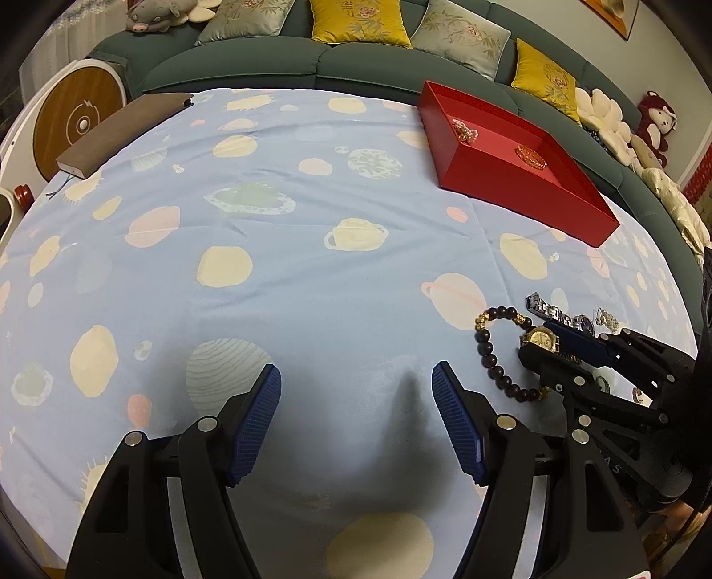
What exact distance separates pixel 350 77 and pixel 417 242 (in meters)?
0.80

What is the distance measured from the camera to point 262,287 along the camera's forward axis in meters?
0.15

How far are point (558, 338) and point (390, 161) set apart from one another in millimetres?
208

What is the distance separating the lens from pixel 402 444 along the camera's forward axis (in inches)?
4.63

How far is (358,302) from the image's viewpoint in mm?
154

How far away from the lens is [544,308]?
0.560 feet

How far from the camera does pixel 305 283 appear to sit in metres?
0.15

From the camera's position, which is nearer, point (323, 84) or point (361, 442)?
point (361, 442)

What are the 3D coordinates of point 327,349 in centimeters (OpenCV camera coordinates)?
(-1.5, 2.5, 13.6)

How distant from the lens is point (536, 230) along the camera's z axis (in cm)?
22.8

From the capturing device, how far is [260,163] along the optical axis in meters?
0.21

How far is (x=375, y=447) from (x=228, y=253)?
13.7cm

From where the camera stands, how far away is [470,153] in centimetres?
19.0

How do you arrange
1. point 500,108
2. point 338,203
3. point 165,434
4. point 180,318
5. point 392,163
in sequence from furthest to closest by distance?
point 500,108 > point 392,163 > point 338,203 > point 180,318 > point 165,434

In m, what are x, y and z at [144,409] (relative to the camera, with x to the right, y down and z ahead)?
(-0.107, 0.056, 0.100)

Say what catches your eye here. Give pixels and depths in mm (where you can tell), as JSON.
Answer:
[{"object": "brown notebook", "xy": [125, 129]}, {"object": "green sofa", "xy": [356, 63], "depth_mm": 624}, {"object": "bracelet", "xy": [494, 352]}]

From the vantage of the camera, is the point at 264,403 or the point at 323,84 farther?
the point at 323,84

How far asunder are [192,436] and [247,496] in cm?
5.4
